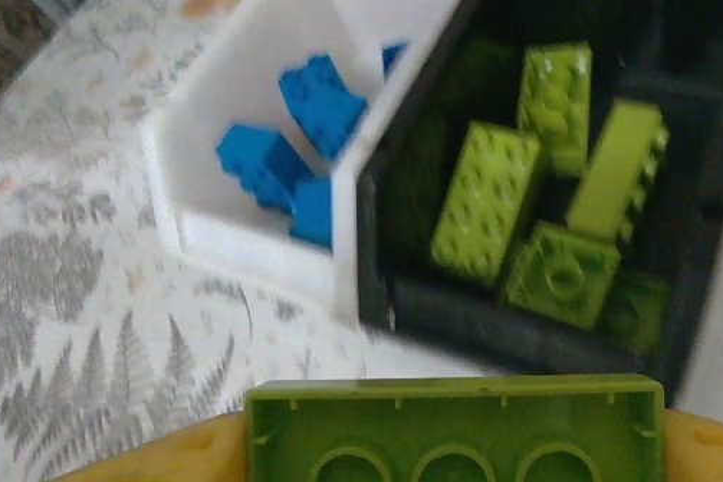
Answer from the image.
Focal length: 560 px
Q: Teleop here, how wide is the studs-up lime lego at <554, 101> so I can set the jaws?
A: 3.3 cm
Q: Is the width of the blue brick at <255, 154> above 3 cm? True or false?
A: True
Q: Quick check: the lime green brick at <605, 207> wider than 1 cm? True or false?
A: True
Q: How far away from the viewer does the lime green brick at <605, 207> sit?
A: 21.8 cm
